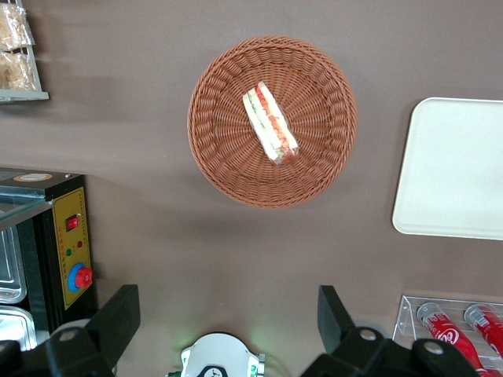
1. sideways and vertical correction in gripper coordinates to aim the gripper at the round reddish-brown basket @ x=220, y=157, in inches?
left: 2 inches, up: 2 inches
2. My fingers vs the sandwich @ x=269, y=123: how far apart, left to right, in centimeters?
right: 4 centimeters
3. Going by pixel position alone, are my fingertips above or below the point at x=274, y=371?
above
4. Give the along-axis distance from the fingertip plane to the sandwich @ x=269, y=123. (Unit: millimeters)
about 346 millimeters
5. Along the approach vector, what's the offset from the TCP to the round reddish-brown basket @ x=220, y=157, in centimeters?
about 44 centimeters
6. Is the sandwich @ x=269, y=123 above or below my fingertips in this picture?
above
